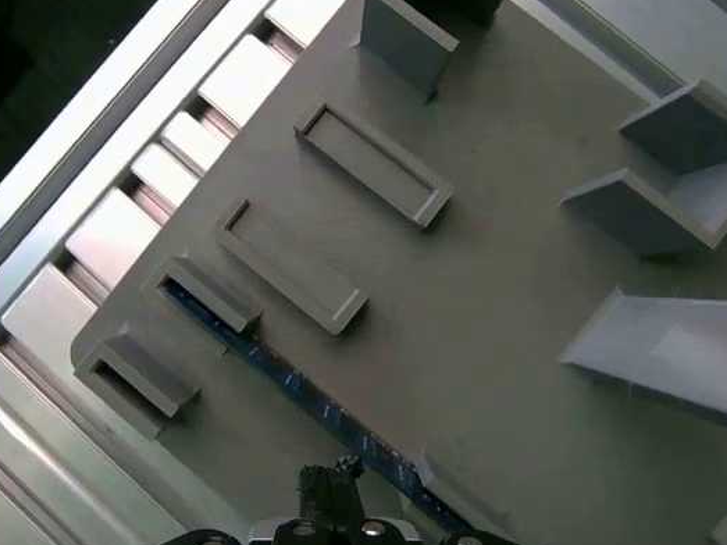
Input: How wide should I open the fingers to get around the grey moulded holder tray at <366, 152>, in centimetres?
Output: 1.7cm.
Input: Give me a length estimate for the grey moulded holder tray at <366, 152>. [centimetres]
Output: 5.8cm.
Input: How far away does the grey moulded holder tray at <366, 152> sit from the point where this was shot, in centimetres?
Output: 19.1cm.
